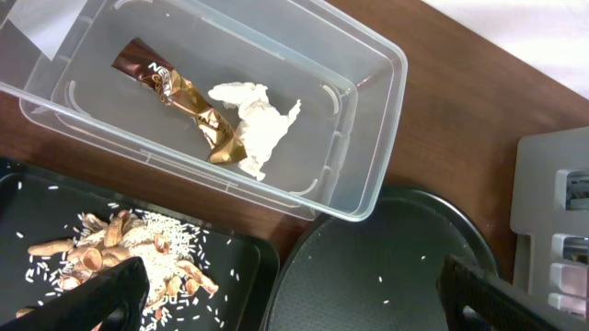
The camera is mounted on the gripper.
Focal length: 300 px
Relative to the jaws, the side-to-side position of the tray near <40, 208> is 22.9 cm to the left.
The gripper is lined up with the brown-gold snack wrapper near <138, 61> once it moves 14.5 cm to the left and 3.9 cm up.
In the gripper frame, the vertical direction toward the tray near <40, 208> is down.
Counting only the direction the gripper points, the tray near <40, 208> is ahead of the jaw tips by 15.1 cm.
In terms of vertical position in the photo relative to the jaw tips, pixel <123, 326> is further down.
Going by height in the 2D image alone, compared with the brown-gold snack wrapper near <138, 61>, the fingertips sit lower.
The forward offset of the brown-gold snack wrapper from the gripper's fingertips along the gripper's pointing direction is 21.8 cm.
